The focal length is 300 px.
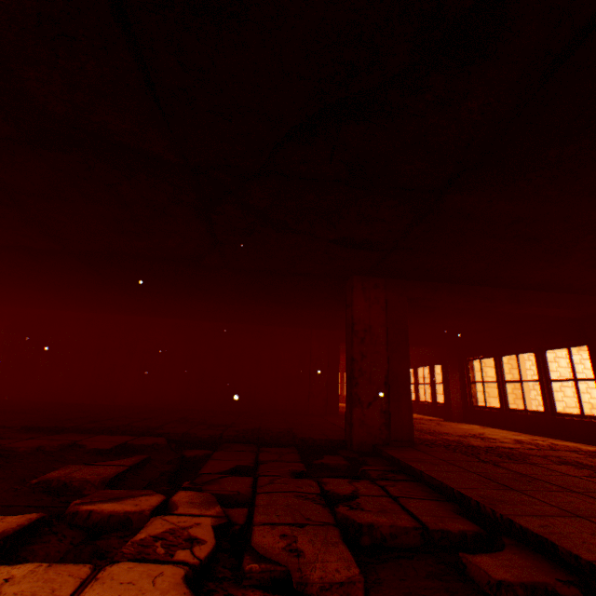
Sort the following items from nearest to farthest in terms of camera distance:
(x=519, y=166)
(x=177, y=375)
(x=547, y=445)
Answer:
1. (x=519, y=166)
2. (x=547, y=445)
3. (x=177, y=375)

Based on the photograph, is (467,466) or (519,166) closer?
(519,166)

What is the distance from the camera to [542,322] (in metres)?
6.98

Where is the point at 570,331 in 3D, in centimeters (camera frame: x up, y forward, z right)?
(-73, 643, 588)

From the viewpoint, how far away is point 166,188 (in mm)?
3289

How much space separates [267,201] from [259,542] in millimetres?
2880

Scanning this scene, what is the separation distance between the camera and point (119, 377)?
8.94m

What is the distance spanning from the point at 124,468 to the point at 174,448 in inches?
56.9

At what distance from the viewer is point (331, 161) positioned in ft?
8.77

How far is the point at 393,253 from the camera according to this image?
4.29m

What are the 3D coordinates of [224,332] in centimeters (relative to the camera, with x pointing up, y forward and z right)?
(-113, 962, -236)

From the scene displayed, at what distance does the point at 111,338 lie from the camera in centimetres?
923

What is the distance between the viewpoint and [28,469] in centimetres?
265

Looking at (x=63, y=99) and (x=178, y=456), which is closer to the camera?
(x=63, y=99)

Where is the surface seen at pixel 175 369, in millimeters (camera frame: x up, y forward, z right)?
(-2191, 9164, -3766)

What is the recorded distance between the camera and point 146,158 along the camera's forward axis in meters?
2.81

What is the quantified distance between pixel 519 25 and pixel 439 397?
146 feet

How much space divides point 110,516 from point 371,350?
3844mm

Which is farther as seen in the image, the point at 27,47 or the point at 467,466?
the point at 467,466

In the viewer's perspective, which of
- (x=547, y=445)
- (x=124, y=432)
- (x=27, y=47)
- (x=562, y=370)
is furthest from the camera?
(x=562, y=370)

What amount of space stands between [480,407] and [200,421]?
8131 millimetres

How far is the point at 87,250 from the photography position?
4.90 metres

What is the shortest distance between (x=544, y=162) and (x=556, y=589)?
288 centimetres
